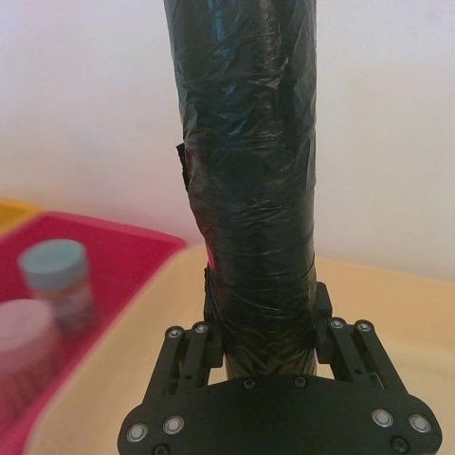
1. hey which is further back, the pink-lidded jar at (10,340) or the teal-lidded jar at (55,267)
the teal-lidded jar
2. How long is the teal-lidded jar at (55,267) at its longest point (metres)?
It's 0.085 metres long.
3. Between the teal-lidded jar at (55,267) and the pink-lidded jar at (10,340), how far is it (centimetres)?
Approximately 7.7 centimetres.
